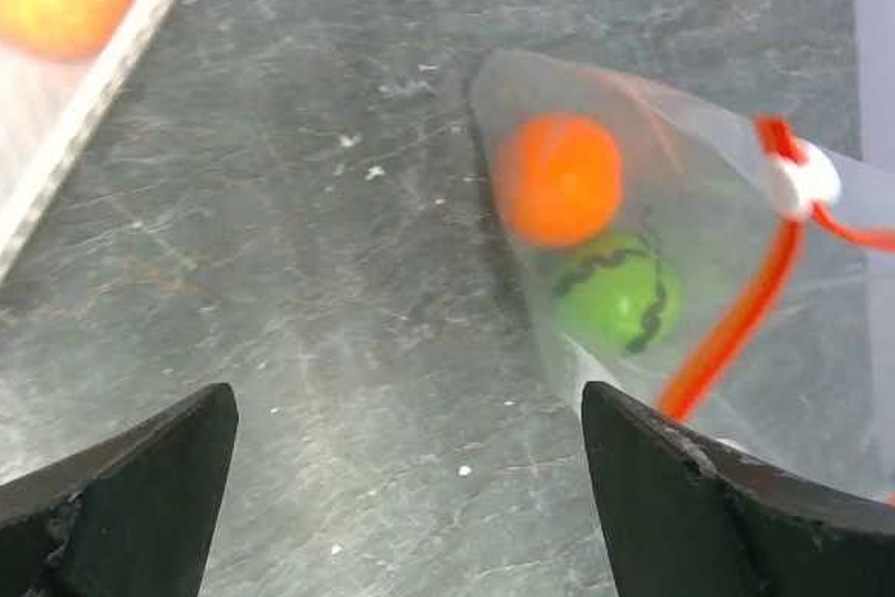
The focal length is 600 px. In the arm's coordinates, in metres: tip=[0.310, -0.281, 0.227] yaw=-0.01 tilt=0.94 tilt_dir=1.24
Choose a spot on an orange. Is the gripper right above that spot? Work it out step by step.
Orange: pixel (560, 166)
Spot straight below the gripper: (259, 350)
Offset right in the picture ≈ 0.204 m
Offset up in the picture ≈ 0.124 m
Picture right, in the arm's axes = (cos(yaw), sin(yaw)) = (cos(-0.01), sin(-0.01)) = (1.000, -0.010)
Picture up, in the arm's axes = (-sin(yaw), cos(yaw)) = (0.010, 1.000)
Move = offset right · picture right + offset up · picture up = 0.204 · (1.000, -0.010) + 0.124 · (0.010, 1.000) = (0.205, 0.122) m
Target = tip + move = (0.310, -0.281) + (0.205, 0.122) = (0.515, -0.159) m
Distance to move = √(0.205² + 0.122²) = 0.239 m
Lined up (within 0.02 m)? 0.239 ≥ 0.02, so no
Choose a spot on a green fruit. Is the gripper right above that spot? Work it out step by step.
Green fruit: pixel (614, 288)
Spot straight below the gripper: (259, 350)
Offset right in the picture ≈ 0.260 m
Offset up in the picture ≈ 0.040 m
Picture right, in the arm's axes = (cos(yaw), sin(yaw)) = (cos(-0.01), sin(-0.01)) = (1.000, -0.010)
Picture up, in the arm's axes = (-sin(yaw), cos(yaw)) = (0.010, 1.000)
Move = offset right · picture right + offset up · picture up = 0.260 · (1.000, -0.010) + 0.040 · (0.010, 1.000) = (0.260, 0.037) m
Target = tip + move = (0.310, -0.281) + (0.260, 0.037) = (0.570, -0.244) m
Distance to move = √(0.260² + 0.037²) = 0.263 m
Lined up (within 0.02 m)? 0.263 ≥ 0.02, so no
